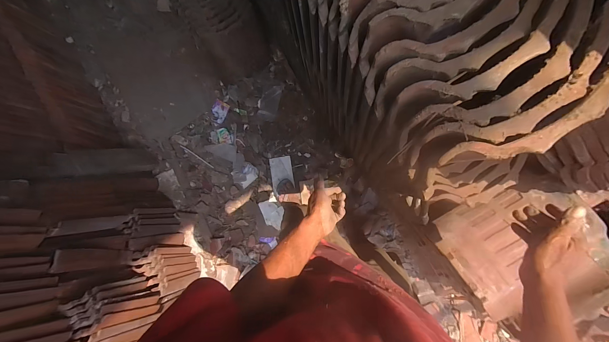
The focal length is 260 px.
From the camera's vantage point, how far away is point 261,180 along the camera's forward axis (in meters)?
1.388

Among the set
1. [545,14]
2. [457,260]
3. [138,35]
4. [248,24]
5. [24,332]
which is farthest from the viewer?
[138,35]

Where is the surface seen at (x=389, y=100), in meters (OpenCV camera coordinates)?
(0.140, -0.116, 0.421)

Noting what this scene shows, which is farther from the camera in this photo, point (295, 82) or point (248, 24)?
point (295, 82)

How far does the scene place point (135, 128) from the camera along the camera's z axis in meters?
1.486

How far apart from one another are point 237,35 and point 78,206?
3.230 ft

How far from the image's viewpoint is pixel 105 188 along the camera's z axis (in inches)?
46.13

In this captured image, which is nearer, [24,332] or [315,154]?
[24,332]

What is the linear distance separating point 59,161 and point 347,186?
1.192 meters

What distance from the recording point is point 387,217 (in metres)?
1.247

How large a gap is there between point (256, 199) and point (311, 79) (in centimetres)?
68.7

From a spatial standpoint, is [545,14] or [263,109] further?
[263,109]

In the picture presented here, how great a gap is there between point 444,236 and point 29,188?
49.79 inches

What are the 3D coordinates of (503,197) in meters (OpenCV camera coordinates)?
(0.491, 0.066, 0.631)

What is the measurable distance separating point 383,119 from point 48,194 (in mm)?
1152

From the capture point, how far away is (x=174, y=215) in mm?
1432

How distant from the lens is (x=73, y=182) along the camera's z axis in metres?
1.020

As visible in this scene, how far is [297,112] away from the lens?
1350mm

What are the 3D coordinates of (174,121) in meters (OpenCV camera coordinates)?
(-0.762, -0.293, 1.509)

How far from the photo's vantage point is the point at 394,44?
374 millimetres

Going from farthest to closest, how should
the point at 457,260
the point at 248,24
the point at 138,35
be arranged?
the point at 138,35, the point at 248,24, the point at 457,260

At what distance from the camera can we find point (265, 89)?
4.603 ft

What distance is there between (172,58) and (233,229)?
1004 millimetres
